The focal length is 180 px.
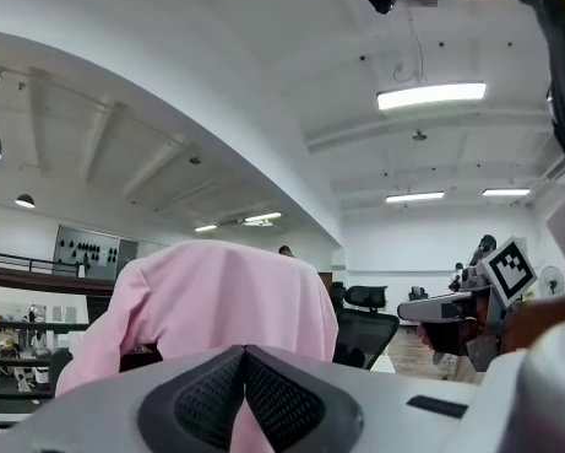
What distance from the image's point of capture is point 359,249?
5.170 metres

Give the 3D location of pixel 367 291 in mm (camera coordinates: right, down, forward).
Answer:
(603, 431, 1221)

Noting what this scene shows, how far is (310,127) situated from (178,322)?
3.592 meters

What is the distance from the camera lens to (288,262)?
245 millimetres

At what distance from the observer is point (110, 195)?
4.525m

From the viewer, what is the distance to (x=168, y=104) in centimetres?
101.1

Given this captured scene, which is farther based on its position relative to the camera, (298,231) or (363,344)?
(298,231)

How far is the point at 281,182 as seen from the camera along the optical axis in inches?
90.73

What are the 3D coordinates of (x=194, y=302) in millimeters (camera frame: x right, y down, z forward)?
(-79, 69, 144)

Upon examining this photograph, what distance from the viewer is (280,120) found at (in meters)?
2.574

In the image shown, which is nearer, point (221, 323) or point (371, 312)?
point (221, 323)

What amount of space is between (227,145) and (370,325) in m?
1.756

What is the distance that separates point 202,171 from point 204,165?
252 millimetres

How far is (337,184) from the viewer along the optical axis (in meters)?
4.704

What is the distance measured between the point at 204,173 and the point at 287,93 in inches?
106.21

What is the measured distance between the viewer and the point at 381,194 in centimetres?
460.8

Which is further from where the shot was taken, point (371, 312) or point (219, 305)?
point (371, 312)

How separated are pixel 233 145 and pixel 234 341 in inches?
66.40

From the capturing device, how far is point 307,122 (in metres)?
3.057

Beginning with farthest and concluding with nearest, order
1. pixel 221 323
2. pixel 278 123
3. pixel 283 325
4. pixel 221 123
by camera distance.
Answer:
pixel 278 123 > pixel 221 123 > pixel 283 325 > pixel 221 323

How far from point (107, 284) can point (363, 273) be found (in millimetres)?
5497

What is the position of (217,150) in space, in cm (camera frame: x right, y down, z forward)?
(-54.9, -69.3, 154.0)

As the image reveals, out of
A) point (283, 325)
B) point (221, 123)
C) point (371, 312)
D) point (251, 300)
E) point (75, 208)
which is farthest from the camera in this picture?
point (75, 208)
